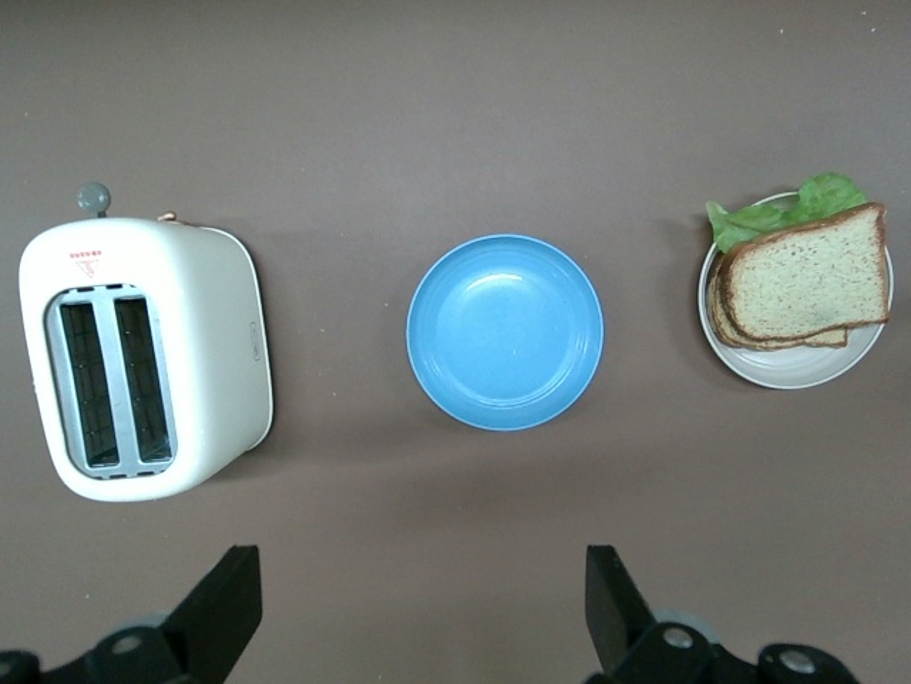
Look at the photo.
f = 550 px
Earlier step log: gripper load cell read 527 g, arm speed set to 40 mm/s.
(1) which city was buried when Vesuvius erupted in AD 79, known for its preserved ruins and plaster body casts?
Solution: Pompeii was buried by that eruption.
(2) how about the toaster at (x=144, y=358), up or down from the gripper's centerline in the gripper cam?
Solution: Up
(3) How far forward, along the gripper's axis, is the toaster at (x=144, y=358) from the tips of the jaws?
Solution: Roughly 11.2 inches
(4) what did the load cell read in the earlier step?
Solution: The load cell read 527 g.
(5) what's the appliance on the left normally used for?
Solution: It's a toaster, used for browning slices of bread.
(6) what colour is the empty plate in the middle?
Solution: The empty plate is blue.
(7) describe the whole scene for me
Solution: A white two-slot toaster sits on the left of a plain grey-brown surface, with an empty blue plate in the middle. On the right is a white plate holding sliced bread and a green lettuce leaf. Two black gripper fingers show at the bottom edge.
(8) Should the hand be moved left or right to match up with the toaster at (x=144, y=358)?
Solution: Left
